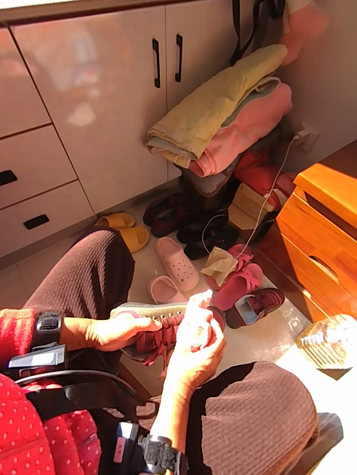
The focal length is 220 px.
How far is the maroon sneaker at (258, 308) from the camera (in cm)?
81.5
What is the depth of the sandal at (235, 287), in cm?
86.4
